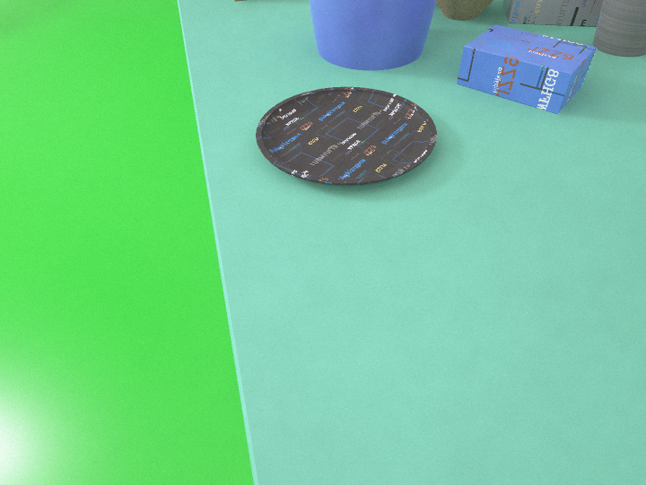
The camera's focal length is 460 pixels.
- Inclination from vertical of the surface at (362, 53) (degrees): 9
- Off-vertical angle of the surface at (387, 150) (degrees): 90
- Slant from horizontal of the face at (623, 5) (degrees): 83
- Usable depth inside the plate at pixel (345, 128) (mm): 8
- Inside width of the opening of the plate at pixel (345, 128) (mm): 135
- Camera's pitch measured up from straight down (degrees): 45
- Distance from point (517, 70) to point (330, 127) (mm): 170
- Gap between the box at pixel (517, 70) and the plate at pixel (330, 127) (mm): 72
